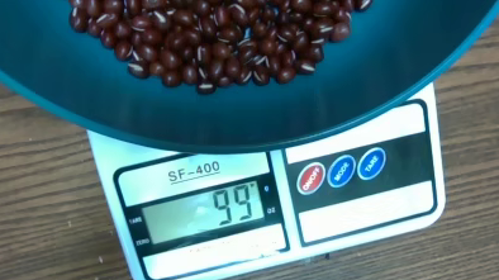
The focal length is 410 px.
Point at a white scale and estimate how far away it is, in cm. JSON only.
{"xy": [223, 216], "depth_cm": 18.7}
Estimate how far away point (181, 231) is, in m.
0.19
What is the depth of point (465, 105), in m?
0.21
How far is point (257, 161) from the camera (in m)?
0.18
